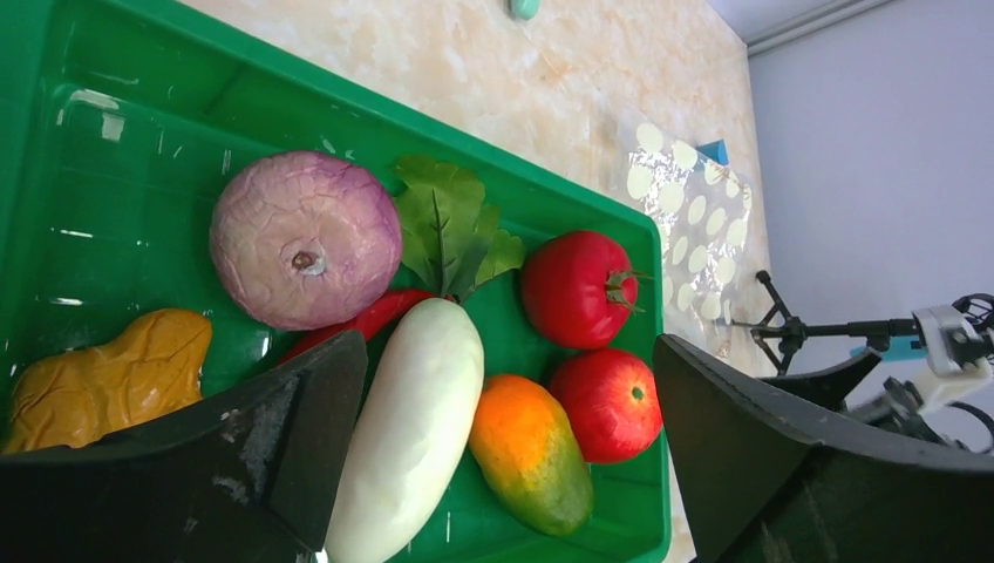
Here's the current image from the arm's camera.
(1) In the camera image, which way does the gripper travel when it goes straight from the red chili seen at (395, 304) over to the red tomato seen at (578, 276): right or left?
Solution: right
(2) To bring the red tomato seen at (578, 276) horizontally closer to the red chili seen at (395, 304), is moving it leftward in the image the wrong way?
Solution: no
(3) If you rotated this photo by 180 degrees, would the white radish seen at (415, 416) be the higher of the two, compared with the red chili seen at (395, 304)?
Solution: yes
